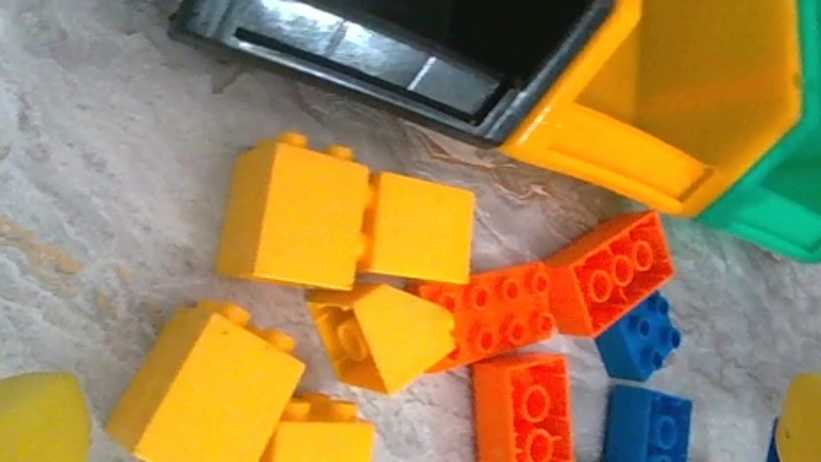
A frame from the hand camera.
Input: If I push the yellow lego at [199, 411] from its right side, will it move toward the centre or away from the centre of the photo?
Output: away from the centre
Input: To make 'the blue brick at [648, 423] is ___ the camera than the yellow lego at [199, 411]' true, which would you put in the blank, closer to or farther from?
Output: farther from
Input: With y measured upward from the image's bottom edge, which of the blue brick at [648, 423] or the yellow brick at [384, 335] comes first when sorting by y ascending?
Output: the blue brick
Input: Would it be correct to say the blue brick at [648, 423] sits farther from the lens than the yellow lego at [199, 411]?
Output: yes
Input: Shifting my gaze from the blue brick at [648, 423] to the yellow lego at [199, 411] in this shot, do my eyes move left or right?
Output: left
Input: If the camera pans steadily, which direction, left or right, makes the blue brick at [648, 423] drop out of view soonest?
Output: left
